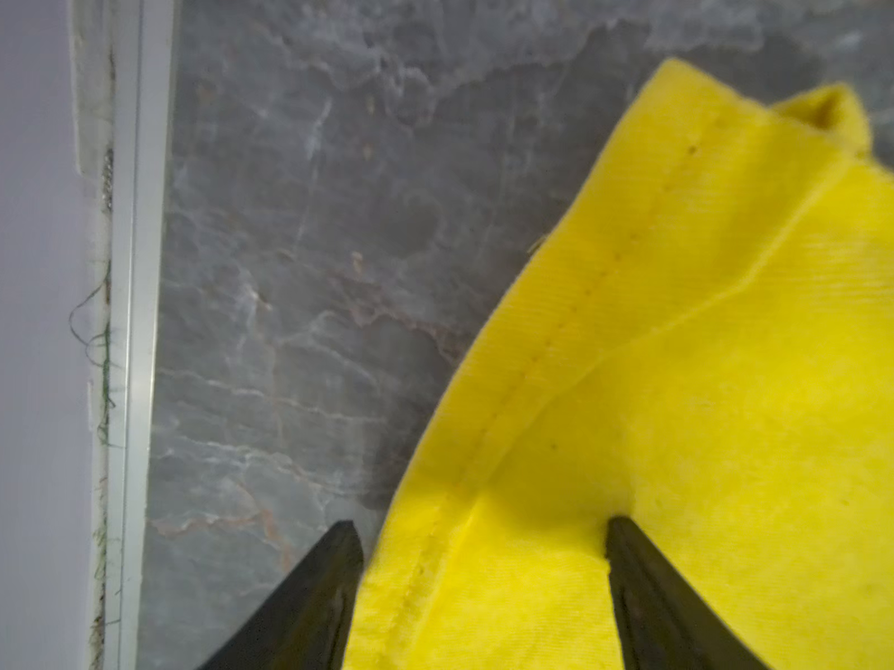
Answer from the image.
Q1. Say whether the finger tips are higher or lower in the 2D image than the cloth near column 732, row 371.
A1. The finger tips are lower in the 2D image.

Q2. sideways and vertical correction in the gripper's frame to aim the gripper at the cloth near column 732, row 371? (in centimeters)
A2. Shift 5.5 cm right and 4.4 cm up.

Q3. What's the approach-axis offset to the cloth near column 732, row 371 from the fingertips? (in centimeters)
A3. 0.6 cm from the fingertips.

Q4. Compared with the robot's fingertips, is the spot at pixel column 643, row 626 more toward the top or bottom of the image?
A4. The spot at pixel column 643, row 626 is closer to the bottom edge than the robot's fingertips.

